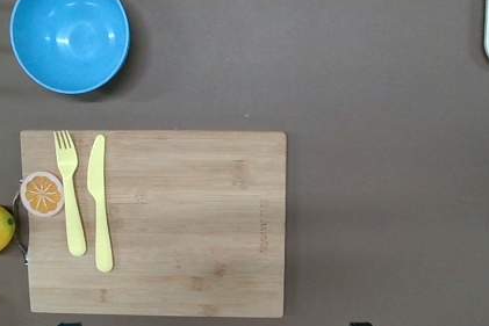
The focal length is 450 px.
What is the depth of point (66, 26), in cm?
53.9
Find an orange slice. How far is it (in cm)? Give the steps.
Pixel: (41, 189)
Endpoints: (41, 172), (41, 216)
Apparent size = 216 - 172 = 44 px
Real size ≈ 5.6 cm
Depth = focal length × real size / apparent size = 450 × 5.6 / 44 = 57.3 cm
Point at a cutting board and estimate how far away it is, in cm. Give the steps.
Pixel: (196, 197)
Endpoints: (29, 220), (283, 225)
Apparent size = √((283 - 29)² + (225 - 220)²) = 254 px
Real size ≈ 32.2 cm
Depth = focal length × real size / apparent size = 450 × 32.2 / 254 = 57.0 cm
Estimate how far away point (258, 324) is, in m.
0.590
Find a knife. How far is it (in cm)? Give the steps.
Pixel: (95, 169)
Endpoints: (94, 141), (103, 271)
Apparent size = √((103 - 94)² + (271 - 141)²) = 130 px
Real size ≈ 16.7 cm
Depth = focal length × real size / apparent size = 450 × 16.7 / 130 = 57.8 cm
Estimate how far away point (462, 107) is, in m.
0.553
